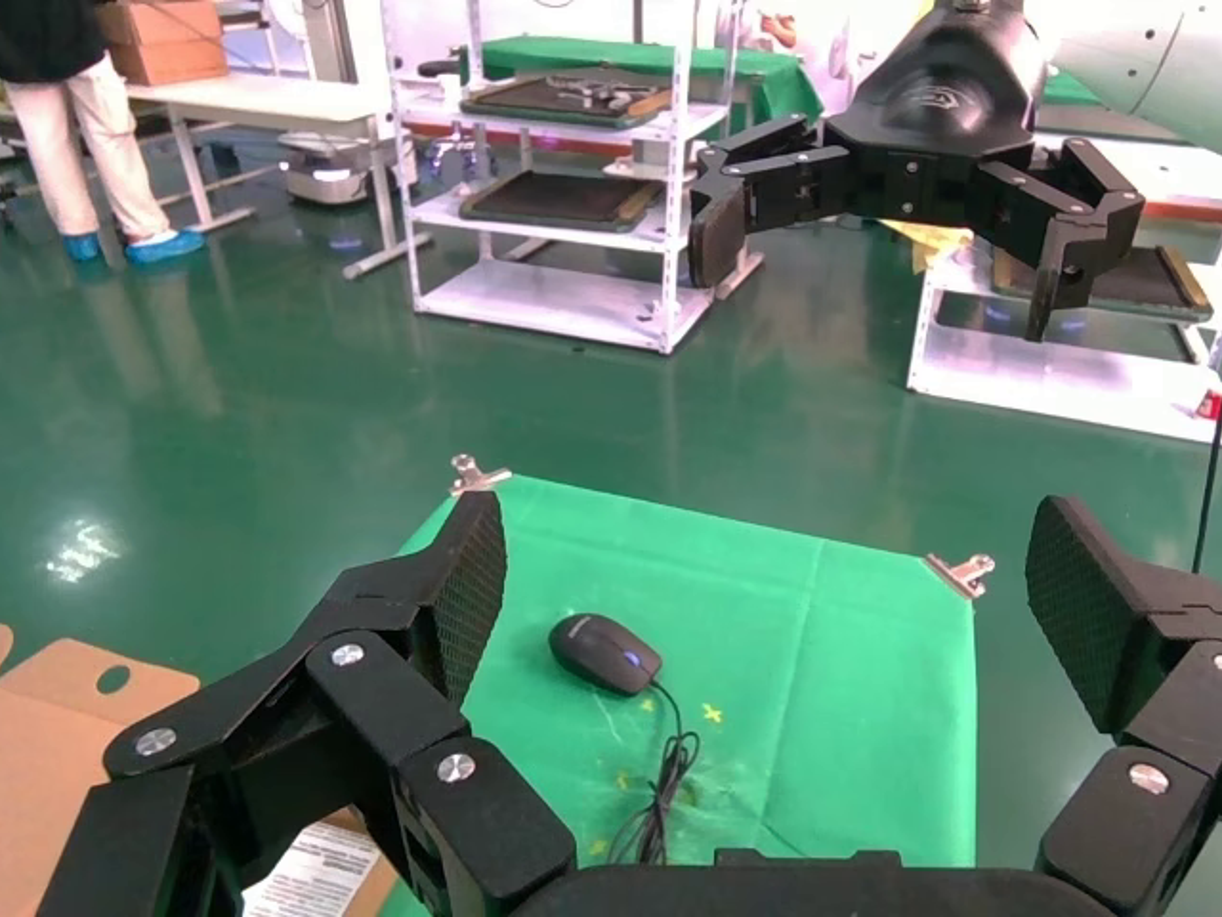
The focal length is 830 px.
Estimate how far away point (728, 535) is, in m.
0.904
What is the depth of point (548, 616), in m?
0.788
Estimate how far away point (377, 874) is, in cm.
56.3
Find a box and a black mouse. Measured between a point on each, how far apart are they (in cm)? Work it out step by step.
Box: pixel (14, 730), depth ≈ 65.7 cm
Black mouse: pixel (598, 650), depth ≈ 70.6 cm
Gap across the image ≈ 46.3 cm
Depth gap = 70.6 − 65.7 = 4.9 cm
Distance = √(gap across the image² + depth gap²) = √(46.3² + 4.9²) = 46.6 cm
